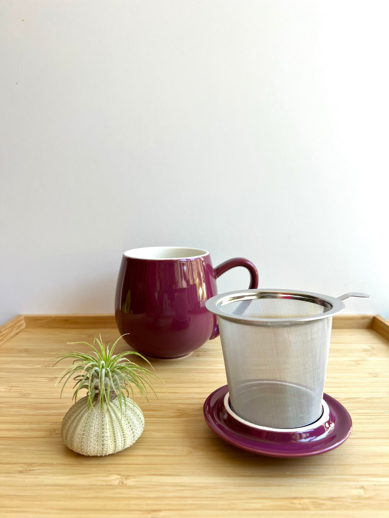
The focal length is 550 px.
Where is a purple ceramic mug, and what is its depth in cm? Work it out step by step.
Location: (169, 298)
Edge pixels: (124, 336), (241, 258)
Apparent size = √((241 - 124)² + (336 - 258)²) = 141 px
Physical size ≈ 11.5 cm
Distance = focal length · physical size / apparent size = 550 · 11.5 / 141 = 44.9 cm
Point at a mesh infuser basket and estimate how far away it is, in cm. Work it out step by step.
Location: (275, 353)
Edge pixels: (272, 289), (281, 428)
Apparent size = √((281 - 272)² + (428 - 289)²) = 139 px
Physical size ≈ 8.6 cm
Distance = focal length · physical size / apparent size = 550 · 8.6 / 139 = 34.0 cm
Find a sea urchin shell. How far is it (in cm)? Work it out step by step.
Location: (102, 427)
Edge pixels: (60, 433), (143, 420)
Apparent size = √((143 - 60)² + (433 - 420)²) = 84 px
Physical size ≈ 5.0 cm
Distance = focal length · physical size / apparent size = 550 · 5.0 / 84 = 32.7 cm
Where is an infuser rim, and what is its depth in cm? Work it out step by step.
Location: (278, 294)
Edge pixels: (205, 304), (344, 305)
Apparent size = √((344 - 205)² + (305 - 304)²) = 139 px
Physical size ≈ 9.2 cm
Distance = focal length · physical size / apparent size = 550 · 9.2 / 139 = 36.4 cm
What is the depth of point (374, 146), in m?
0.539
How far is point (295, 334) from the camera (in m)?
0.329
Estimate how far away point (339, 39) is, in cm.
52.4
